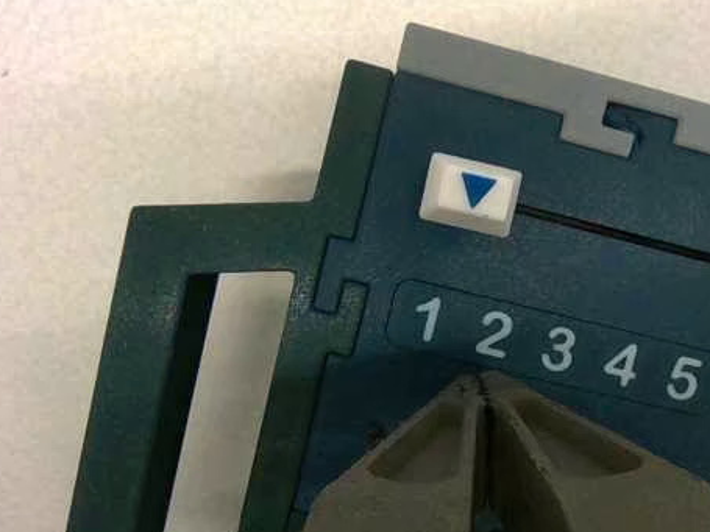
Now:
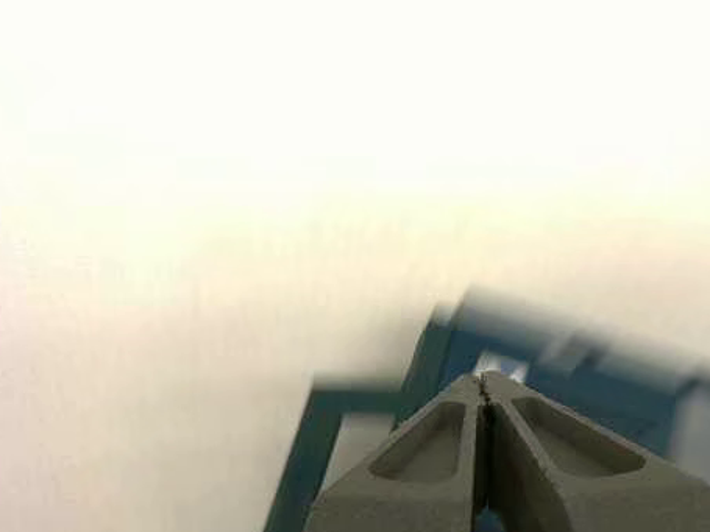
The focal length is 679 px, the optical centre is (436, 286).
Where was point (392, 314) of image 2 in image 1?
[318, 79]
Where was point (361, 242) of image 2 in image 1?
out of view
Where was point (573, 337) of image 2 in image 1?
[613, 102]
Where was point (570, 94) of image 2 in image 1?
out of view
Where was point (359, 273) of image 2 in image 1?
[259, 14]
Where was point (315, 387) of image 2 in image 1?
[133, 219]
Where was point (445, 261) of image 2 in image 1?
out of view
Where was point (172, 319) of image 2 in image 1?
out of view
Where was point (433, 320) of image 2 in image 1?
[343, 79]
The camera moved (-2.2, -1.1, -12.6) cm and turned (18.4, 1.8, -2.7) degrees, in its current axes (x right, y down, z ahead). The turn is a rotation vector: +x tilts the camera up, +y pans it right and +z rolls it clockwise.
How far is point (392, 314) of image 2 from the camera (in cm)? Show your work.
Match in image 1: (318, 79)
Lens distortion: small
Corrected for the turn = (318, 79) rotated by (-18.4, -1.8, 2.7) degrees = (306, 297)
Disparity in x = 306 - 392 = -86 px
Pixels from centre = 306 - 436 = -130 px
Depth = (focal length * move right - pixels from centre * move ahead) / disparity = (679 * (-2.2) - (-130) * (-12.6)) / (-86) = (-1493.8 - 1638) / (-86) = -3131.8 / (-86) = 36.4 cm
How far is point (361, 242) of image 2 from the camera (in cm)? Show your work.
Match in image 1: out of view, so can't triangulate
Depth ≈ 36.9 cm
